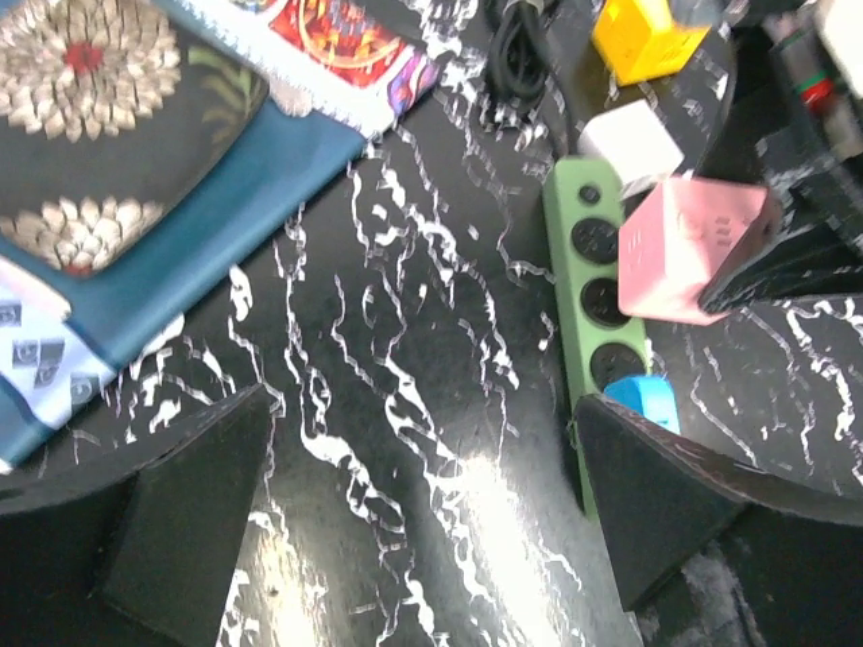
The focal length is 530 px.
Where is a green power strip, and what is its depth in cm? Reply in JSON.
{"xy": [603, 340], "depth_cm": 33.6}
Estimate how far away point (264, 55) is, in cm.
41.0
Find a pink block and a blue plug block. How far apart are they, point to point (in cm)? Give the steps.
Pink block: pixel (688, 225), depth ≈ 26.8 cm
Blue plug block: pixel (645, 394), depth ≈ 26.5 cm
Gap in the image plane ≈ 8.9 cm
Depth gap = 26.8 − 26.5 = 0.3 cm
Distance = √(gap in the image plane² + depth gap²) = √(8.9² + 0.3²) = 8.9 cm
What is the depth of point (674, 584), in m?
0.092
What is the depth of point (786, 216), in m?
0.185
